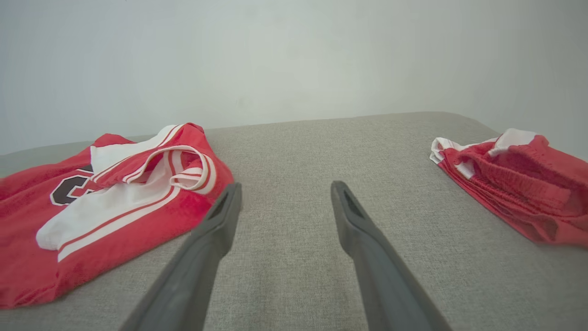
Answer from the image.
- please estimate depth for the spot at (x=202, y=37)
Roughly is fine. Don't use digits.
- fifty-one centimetres
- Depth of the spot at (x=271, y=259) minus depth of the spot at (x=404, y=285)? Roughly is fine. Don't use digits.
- twelve centimetres
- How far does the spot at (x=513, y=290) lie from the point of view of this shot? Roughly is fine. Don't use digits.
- sixteen centimetres
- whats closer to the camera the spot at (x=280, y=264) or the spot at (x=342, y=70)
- the spot at (x=280, y=264)
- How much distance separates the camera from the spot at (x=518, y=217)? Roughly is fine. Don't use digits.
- nineteen centimetres
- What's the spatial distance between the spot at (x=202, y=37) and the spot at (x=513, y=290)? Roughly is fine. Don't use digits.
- sixty-six centimetres
